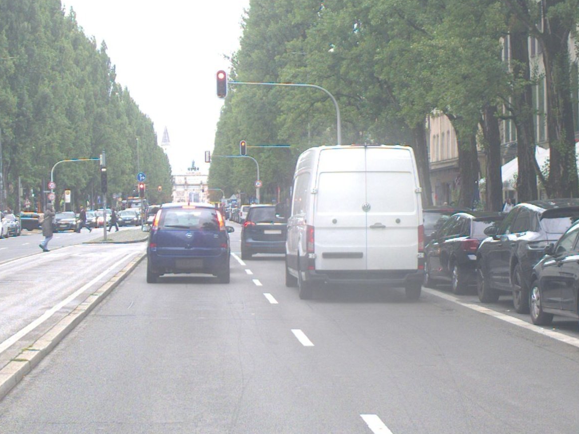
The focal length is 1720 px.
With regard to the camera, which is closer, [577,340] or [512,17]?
[577,340]

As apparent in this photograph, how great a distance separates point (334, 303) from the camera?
26872mm

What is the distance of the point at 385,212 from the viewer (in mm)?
27359

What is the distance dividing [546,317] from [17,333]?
719cm

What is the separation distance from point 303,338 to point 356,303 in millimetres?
6888

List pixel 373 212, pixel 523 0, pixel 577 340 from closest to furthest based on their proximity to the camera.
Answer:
pixel 577 340
pixel 373 212
pixel 523 0

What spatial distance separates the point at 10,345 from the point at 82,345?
4.22 feet

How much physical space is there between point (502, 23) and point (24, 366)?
3603cm

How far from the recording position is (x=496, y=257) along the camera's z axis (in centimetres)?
2784

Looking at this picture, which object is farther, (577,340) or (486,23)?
(486,23)

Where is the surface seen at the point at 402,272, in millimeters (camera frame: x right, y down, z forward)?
(1802, 872, 27408)

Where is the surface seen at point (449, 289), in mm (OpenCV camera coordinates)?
(2903, 1311, 31247)

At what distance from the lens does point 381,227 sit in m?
27.3

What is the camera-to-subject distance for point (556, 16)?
1806 inches

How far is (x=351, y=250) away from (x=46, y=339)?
9866 millimetres

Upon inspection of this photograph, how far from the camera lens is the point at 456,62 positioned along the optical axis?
51.2 m

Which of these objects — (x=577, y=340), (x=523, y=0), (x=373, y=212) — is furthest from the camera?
(x=523, y=0)

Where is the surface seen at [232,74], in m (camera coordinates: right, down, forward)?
(-2.01, -5.00, 60.66)

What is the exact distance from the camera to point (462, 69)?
50878 mm

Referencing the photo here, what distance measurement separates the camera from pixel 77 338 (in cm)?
1917

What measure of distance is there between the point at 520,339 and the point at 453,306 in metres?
6.54

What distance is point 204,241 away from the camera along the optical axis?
111 feet
